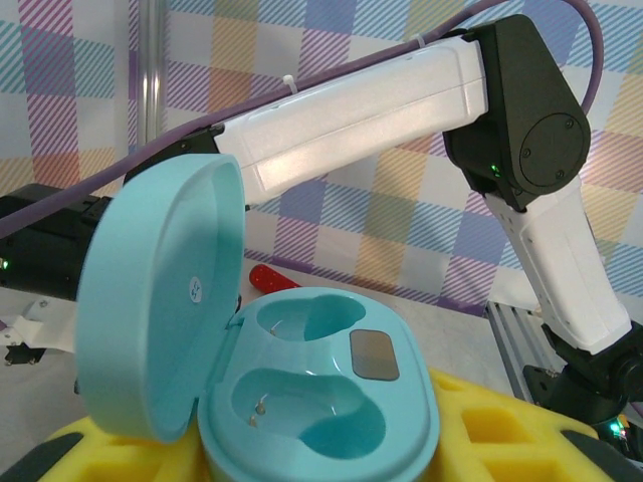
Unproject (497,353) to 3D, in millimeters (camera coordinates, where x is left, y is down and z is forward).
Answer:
(-272, 167, 585)

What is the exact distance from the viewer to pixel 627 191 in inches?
25.75

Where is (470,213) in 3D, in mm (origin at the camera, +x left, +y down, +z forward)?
(-285, -53, 725)

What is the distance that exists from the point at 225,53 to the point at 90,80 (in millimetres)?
241

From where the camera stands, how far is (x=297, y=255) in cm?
83.2

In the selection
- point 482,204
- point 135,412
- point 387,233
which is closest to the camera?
point 135,412

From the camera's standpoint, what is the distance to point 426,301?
79.1cm

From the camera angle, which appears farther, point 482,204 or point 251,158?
point 482,204

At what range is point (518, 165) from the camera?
0.267 meters

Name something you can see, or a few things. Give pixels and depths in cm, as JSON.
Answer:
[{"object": "open case", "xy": [316, 403], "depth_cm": 6.8}]

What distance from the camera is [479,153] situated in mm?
299

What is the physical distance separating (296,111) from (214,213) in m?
0.174

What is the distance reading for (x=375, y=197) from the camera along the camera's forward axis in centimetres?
75.8

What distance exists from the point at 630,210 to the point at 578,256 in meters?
0.454

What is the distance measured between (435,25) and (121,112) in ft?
1.934

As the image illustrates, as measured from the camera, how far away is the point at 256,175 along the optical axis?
249mm

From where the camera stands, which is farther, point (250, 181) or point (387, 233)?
point (387, 233)

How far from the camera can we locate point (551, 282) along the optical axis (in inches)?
13.52
